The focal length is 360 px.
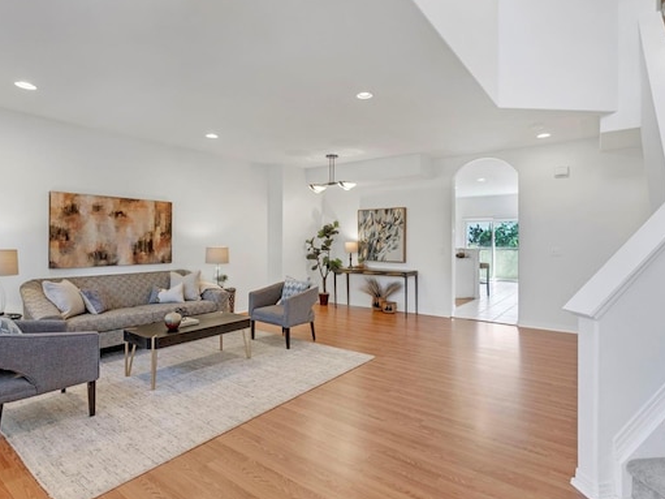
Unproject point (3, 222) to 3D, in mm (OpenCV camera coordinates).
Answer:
(-3823, -322, 4163)

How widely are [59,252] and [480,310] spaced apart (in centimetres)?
694

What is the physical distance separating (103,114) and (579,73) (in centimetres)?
534

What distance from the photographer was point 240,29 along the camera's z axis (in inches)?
97.8

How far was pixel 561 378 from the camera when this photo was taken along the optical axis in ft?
12.0

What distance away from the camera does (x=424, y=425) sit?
2746mm

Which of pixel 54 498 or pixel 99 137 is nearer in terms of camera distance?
pixel 54 498

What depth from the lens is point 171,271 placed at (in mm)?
5520

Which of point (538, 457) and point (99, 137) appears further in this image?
point (99, 137)

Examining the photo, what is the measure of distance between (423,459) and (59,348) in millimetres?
2621

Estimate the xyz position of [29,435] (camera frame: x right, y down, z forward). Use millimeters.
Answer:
(-2095, 1281, 2527)

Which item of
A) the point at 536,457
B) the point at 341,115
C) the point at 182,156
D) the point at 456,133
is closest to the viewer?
the point at 536,457

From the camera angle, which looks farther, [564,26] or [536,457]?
[564,26]

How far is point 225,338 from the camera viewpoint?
509cm

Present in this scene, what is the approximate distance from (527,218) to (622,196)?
3.92ft

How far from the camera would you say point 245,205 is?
6.99 meters

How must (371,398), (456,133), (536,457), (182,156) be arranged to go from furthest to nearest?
1. (182,156)
2. (456,133)
3. (371,398)
4. (536,457)

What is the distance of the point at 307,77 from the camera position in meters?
3.24

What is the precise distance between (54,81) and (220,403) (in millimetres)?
3324

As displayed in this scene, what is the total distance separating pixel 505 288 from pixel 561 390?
766 cm

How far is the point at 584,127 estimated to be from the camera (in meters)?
4.67

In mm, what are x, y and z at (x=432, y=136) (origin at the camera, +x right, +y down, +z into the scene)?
(1430, -1627, 5194)

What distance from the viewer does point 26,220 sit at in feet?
14.3
